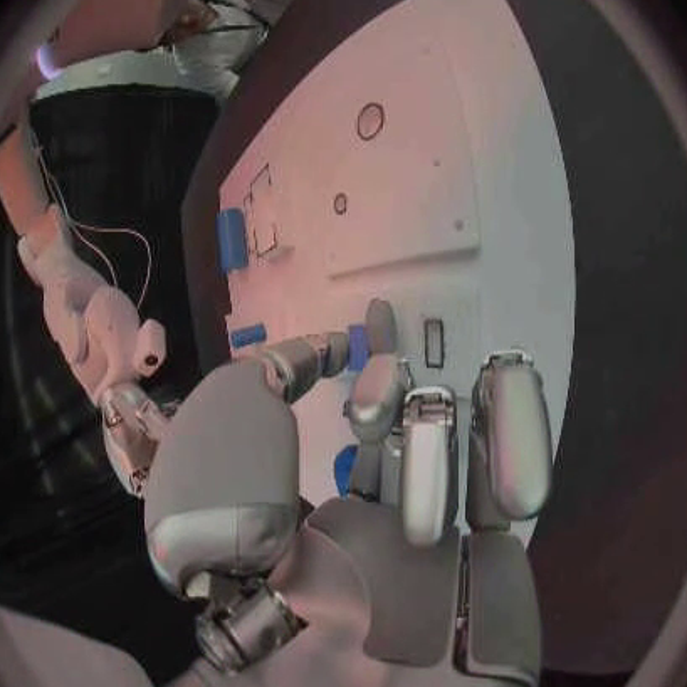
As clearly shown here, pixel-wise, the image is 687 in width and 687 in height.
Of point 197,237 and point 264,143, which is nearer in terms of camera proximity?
point 264,143

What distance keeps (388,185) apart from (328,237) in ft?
0.190

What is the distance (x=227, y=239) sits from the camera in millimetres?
248

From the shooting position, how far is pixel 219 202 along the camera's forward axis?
327 millimetres

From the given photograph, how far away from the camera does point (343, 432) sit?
20.3 centimetres

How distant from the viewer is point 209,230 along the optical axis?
374 mm

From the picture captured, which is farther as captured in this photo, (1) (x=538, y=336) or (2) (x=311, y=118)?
(2) (x=311, y=118)

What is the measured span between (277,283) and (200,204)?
344mm

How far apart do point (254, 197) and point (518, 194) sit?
22.4 cm

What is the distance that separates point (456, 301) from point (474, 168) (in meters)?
0.059

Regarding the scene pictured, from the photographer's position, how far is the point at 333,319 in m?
0.181

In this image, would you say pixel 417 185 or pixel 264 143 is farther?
pixel 264 143

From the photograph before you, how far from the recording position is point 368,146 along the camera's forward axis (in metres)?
0.131

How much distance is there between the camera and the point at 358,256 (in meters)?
0.152

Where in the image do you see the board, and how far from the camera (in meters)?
(437, 133), 0.102 meters

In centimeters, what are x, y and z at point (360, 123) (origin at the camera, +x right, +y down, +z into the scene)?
(1.2, -12.2, 13.2)

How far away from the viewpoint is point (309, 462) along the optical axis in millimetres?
255

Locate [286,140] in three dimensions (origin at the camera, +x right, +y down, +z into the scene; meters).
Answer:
(-0.054, -0.159, 0.187)
